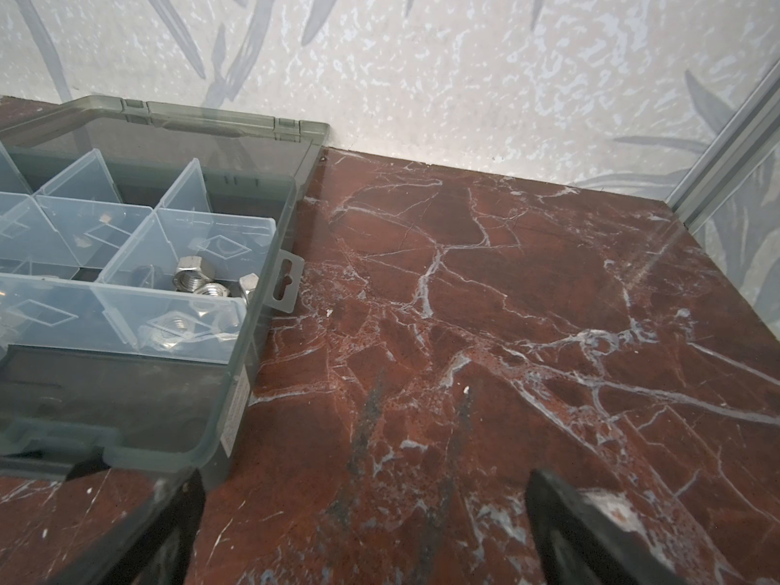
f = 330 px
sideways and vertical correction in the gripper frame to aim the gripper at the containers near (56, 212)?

left: 0.184 m, then up: 0.038 m

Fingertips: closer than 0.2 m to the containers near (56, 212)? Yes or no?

no

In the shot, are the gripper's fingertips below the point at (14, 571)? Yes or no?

no

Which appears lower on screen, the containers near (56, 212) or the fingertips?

the fingertips

